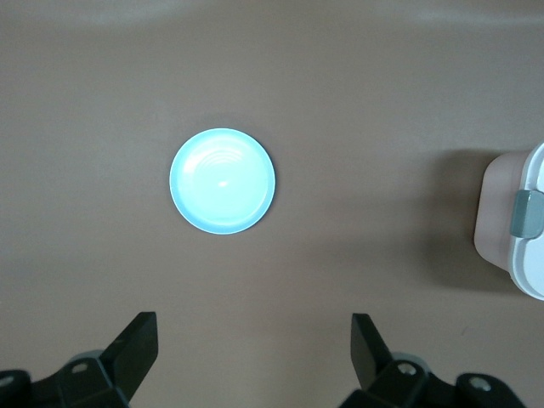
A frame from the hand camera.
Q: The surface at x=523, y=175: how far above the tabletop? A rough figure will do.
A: 141mm.
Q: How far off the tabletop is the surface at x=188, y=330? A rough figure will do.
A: 0mm.
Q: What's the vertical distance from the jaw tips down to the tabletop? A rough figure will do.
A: 437mm.
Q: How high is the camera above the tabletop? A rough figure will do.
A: 595mm.
